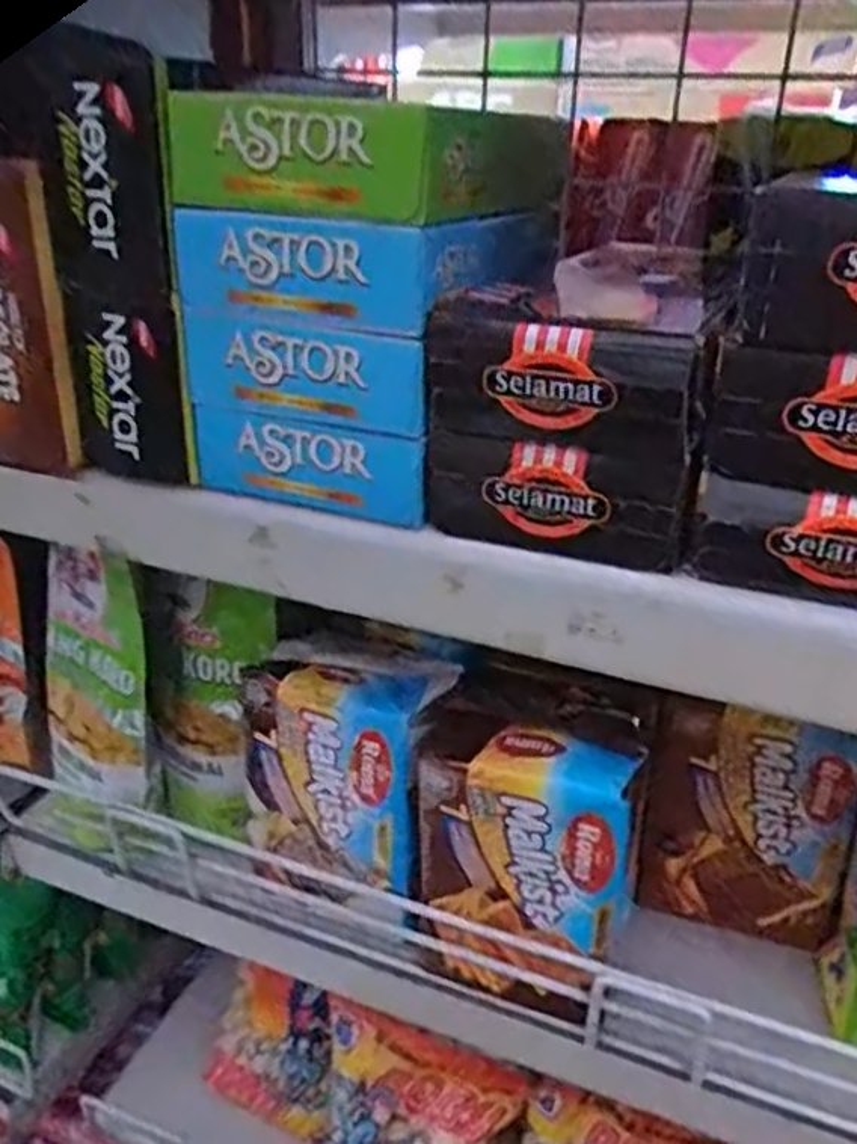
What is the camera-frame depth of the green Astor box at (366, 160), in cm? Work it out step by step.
Opposite edges: (169, 145), (566, 177)
Physical span parallel to the image plane ≈ 13.3 cm
Apparent span = sqrt((566 - 169)^2 + (177 - 145)^2) = 398 px
Focal length ≈ 920 px
Depth = focal length * physical span / apparent span = 920 * 13.3 / 398 = 30.7 cm
